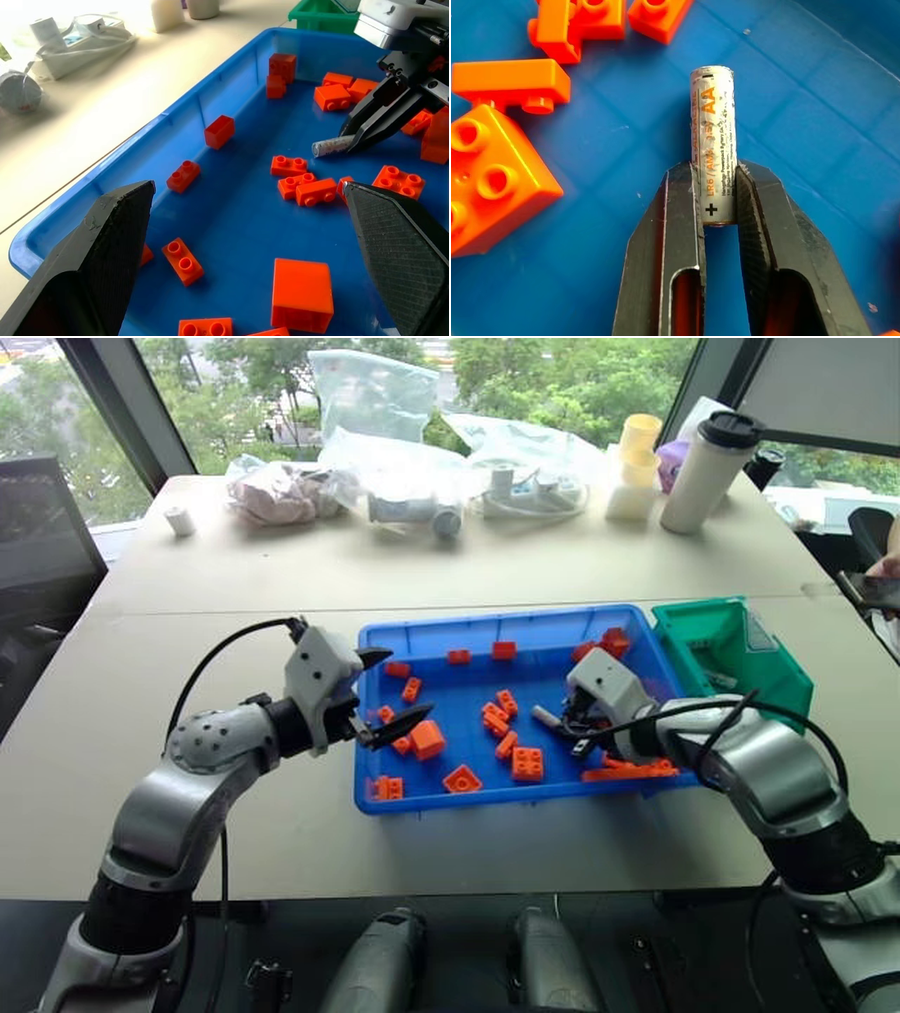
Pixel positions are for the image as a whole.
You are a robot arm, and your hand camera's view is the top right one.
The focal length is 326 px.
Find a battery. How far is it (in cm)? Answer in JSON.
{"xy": [713, 137], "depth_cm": 9.3}
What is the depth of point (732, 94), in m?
0.099
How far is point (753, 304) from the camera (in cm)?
7.0
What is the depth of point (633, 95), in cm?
11.6
